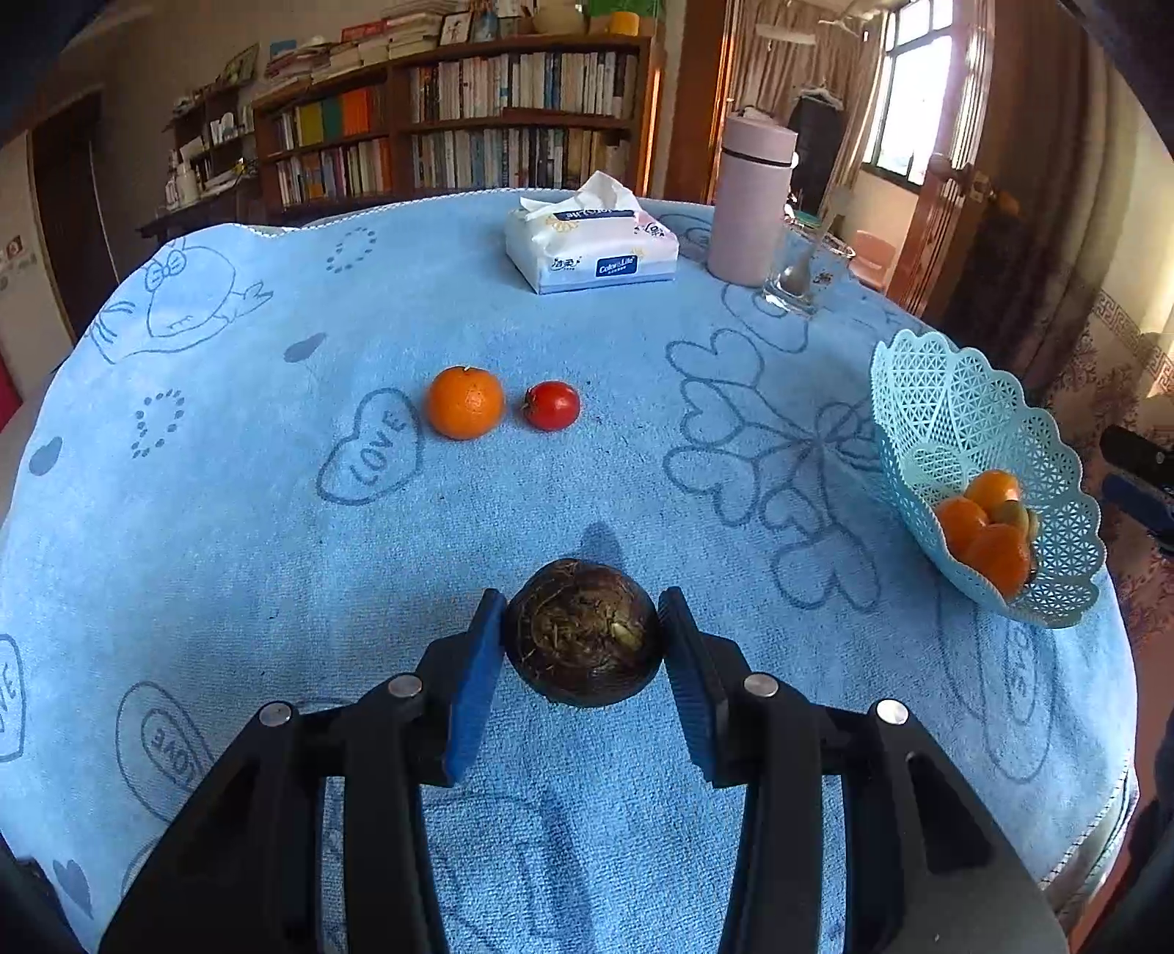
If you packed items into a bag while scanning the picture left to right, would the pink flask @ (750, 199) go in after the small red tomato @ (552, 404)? yes
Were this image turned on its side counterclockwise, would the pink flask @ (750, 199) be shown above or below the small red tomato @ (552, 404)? above
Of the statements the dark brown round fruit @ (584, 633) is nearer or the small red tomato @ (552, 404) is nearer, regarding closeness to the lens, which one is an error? the small red tomato is nearer
